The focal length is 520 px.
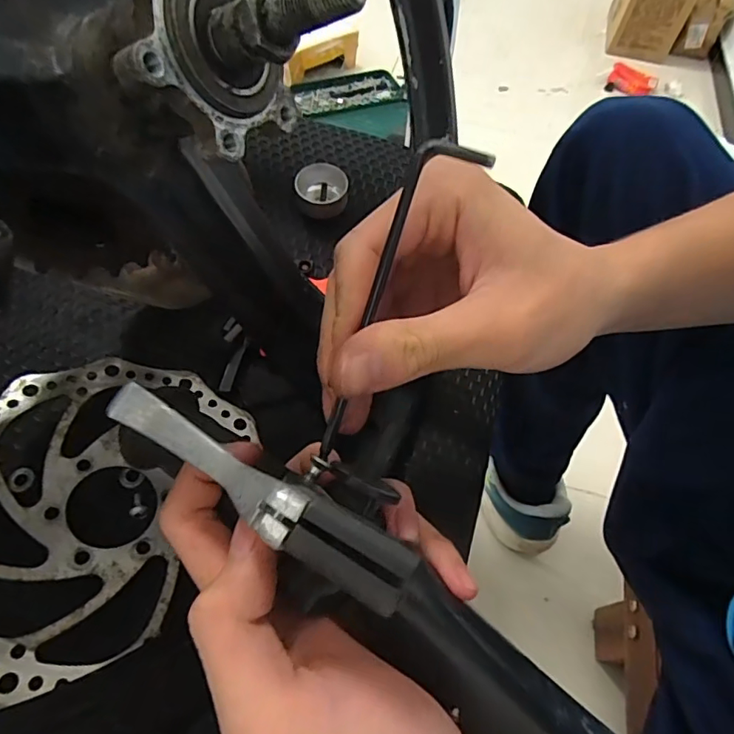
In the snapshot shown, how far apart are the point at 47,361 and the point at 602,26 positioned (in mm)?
1689

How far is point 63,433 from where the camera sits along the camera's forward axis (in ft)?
0.813

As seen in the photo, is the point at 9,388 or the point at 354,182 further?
the point at 354,182

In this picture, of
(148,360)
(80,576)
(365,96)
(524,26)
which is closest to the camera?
(80,576)

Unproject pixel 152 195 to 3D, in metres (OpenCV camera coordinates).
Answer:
(-0.070, -0.056, 0.167)

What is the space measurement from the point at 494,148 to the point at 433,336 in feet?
3.732

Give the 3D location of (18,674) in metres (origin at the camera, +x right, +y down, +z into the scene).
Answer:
(-0.132, 0.116, 0.198)

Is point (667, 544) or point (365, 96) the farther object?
point (365, 96)

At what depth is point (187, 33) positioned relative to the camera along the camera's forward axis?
0.116 meters

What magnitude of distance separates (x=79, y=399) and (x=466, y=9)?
156.4 centimetres

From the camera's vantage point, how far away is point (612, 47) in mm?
1293

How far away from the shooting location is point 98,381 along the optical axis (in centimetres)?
26.6

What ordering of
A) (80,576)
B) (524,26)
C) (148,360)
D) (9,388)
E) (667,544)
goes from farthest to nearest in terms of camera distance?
(524,26) > (667,544) > (148,360) > (9,388) > (80,576)

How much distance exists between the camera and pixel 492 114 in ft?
3.891

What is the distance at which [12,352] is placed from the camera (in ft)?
0.926

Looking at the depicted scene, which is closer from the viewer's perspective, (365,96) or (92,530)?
(92,530)

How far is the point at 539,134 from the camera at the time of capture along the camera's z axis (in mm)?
1163

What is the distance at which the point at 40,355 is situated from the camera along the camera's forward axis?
0.932ft

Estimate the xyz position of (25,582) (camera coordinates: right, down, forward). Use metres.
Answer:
(-0.140, 0.088, 0.213)

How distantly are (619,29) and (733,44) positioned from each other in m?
0.282

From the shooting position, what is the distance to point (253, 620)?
0.139 metres

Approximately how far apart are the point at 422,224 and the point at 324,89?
1153 mm

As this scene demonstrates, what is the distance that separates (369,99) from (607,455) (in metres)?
0.884
